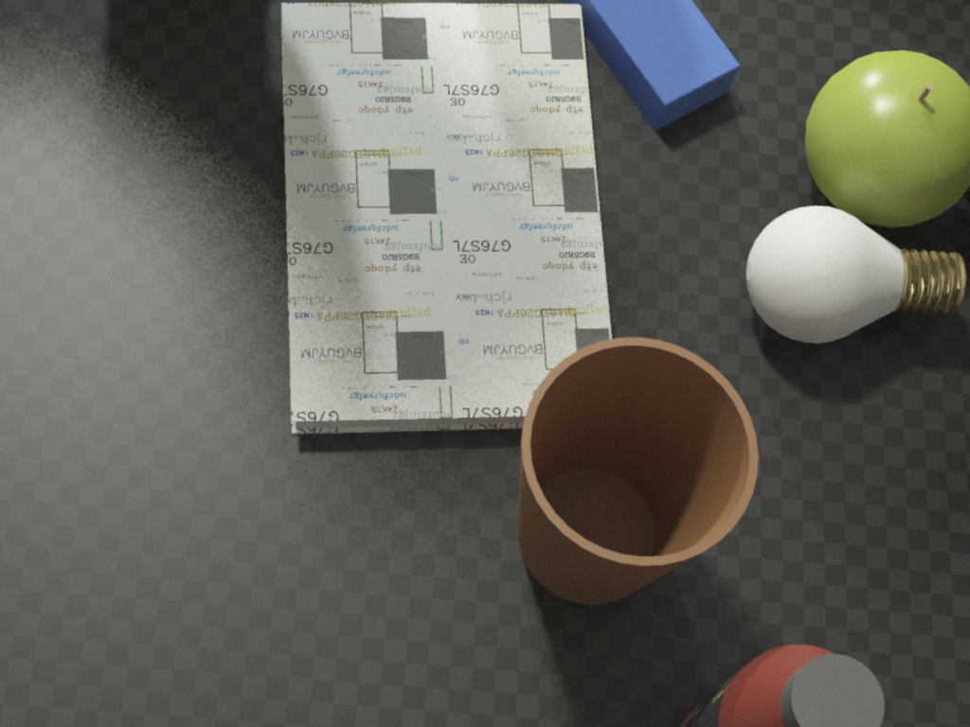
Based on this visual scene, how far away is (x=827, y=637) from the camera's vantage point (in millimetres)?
698

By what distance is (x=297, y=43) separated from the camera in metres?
0.75

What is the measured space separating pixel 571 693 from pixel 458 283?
6.65 inches

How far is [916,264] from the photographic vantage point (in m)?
0.72

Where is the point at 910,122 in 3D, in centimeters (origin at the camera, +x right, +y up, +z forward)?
(16.9, 9.6, 70.9)

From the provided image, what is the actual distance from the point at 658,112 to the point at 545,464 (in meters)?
0.17

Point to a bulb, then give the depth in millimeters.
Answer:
(842, 275), 696 millimeters

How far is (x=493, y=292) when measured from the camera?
719 millimetres

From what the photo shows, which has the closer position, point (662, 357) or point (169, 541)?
point (662, 357)

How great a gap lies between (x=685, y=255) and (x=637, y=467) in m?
0.11

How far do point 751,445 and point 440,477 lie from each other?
0.15 metres

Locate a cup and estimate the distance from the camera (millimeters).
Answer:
(630, 468), 698 millimeters

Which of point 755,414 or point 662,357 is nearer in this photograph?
point 662,357

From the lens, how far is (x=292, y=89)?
0.74m

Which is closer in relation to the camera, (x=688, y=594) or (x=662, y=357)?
(x=662, y=357)

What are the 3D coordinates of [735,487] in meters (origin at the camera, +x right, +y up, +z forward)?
(0.086, -0.043, 0.613)

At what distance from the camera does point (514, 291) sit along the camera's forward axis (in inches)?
28.36

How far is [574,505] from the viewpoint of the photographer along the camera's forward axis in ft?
2.30

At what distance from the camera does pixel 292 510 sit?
0.69 meters
